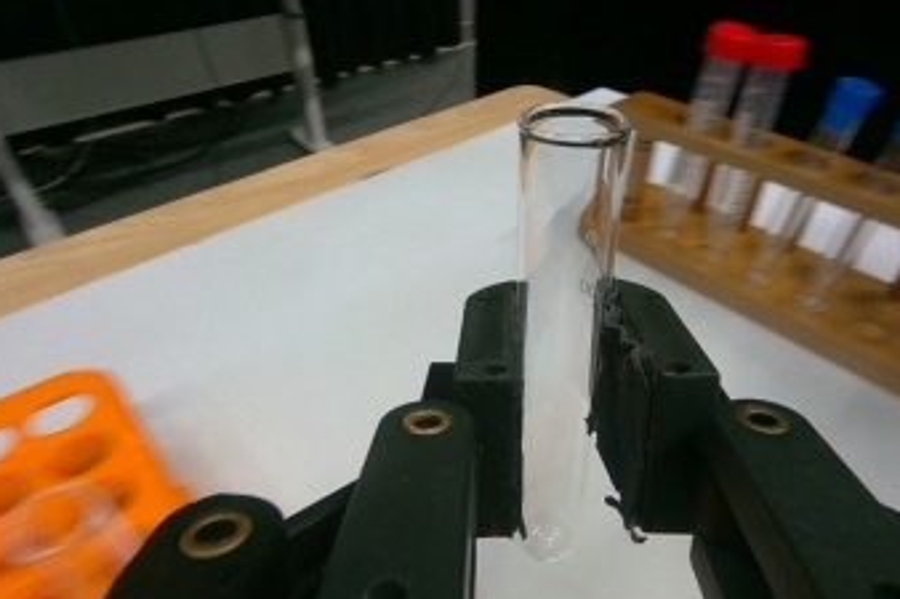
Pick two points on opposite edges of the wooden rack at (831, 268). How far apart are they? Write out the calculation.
Actual size ≈ 9.0 cm
Edges: (806, 345), (865, 166)
Apparent size = √((865 - 806)² + (345 - 166)²) = 188 px
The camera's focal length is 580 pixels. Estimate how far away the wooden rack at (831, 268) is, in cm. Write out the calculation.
Depth = focal length × actual size / apparent size = 580 × 9.0 / 188 = 27.8 cm
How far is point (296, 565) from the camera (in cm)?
6.4
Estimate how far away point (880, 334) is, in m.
0.29
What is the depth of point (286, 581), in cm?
6.0
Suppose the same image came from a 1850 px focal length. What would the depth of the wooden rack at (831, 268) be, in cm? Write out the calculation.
Depth = focal length × actual size / apparent size = 1850 × 9.0 / 188 = 88.6 cm
